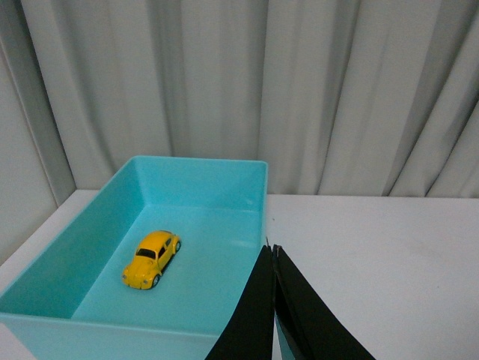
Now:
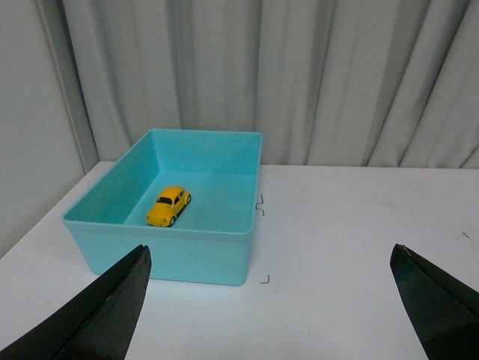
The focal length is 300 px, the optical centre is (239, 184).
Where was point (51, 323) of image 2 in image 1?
on the gripper
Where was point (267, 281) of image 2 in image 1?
hidden
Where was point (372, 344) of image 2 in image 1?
out of view
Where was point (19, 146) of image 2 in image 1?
out of view
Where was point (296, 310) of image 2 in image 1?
hidden
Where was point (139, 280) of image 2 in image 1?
on the gripper
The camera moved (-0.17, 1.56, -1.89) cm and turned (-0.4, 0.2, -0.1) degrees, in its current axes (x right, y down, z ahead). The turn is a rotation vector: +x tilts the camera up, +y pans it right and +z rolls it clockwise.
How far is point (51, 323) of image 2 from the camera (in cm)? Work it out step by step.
Same point in image 1: it moves with the camera, so can't triangulate
Estimated depth ≈ 6.5 cm
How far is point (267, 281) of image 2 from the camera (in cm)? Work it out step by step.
Same point in image 1: hidden, so can't triangulate
Estimated depth ≈ 40.9 cm
